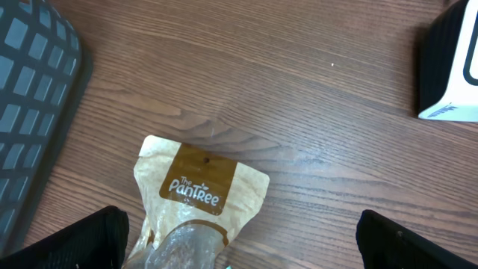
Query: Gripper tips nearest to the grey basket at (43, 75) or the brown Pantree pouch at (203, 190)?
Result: It's the brown Pantree pouch that's closer.
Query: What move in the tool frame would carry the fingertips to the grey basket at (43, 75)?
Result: The fingertips will meet the grey basket at (43, 75) after a gripper-frame move of 19.3 cm left, 2.1 cm up and 16.6 cm forward.
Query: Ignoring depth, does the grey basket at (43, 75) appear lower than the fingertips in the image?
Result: No.
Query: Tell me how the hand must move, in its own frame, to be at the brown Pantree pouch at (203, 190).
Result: You'd move 3.7 cm left, 9.1 cm down and 13.0 cm forward.
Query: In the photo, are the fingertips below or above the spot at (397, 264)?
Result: The fingertips appear above the spot at (397, 264) in the photo.
